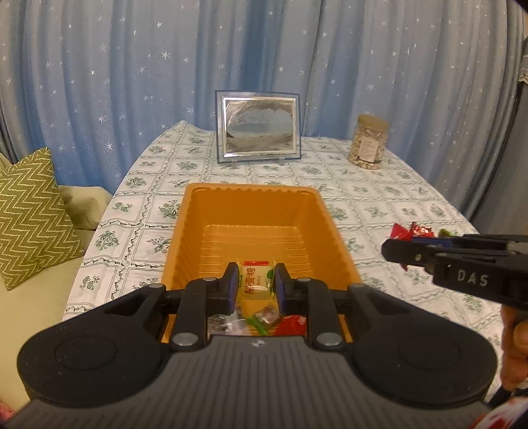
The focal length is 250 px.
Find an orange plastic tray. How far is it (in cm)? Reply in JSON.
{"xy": [257, 211], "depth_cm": 40.3}
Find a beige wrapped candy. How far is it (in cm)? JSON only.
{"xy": [256, 280], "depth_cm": 14.2}
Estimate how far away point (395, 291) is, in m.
0.31
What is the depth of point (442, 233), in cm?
39.5
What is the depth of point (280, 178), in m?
0.55
